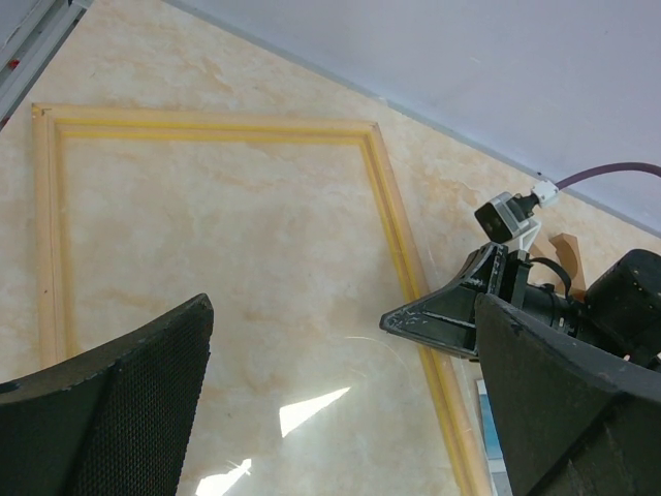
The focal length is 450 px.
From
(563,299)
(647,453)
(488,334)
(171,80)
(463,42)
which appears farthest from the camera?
(463,42)

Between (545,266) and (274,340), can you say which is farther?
(545,266)

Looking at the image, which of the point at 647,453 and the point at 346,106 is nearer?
the point at 647,453

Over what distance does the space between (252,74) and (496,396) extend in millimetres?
461

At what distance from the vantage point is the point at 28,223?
13.99 inches

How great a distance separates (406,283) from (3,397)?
1.370ft

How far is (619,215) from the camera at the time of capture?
66.6 centimetres

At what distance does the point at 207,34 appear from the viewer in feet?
1.628

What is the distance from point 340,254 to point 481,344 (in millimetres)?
316

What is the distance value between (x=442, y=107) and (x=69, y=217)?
446 mm

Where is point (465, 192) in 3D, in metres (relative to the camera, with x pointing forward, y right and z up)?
(0.556, 0.170, 0.069)

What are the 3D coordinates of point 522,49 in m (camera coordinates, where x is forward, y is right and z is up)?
(0.489, 0.214, 0.222)

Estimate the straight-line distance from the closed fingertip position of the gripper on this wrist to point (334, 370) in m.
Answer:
0.270

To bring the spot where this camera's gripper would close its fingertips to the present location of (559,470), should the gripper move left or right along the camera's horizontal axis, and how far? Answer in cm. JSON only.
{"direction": "right", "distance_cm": 4.2}

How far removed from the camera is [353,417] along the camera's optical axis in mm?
394

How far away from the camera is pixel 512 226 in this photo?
39.4 centimetres

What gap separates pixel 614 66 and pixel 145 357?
1.878ft

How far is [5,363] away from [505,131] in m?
0.591

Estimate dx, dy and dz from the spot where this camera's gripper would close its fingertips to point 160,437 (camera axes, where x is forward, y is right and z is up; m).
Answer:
(-0.043, -0.045, -0.026)

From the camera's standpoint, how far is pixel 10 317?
12.90 inches

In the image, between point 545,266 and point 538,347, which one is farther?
point 545,266

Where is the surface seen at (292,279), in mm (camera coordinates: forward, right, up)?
(423, -35, -30)

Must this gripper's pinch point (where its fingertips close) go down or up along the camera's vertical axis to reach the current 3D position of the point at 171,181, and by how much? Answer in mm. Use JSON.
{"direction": "up", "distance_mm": 81}

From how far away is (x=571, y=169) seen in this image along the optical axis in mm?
635

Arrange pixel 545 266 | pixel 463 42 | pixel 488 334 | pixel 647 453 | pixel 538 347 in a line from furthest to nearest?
pixel 545 266
pixel 463 42
pixel 488 334
pixel 538 347
pixel 647 453

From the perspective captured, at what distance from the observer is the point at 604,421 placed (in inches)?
2.90

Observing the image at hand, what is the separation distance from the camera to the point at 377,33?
50.8cm
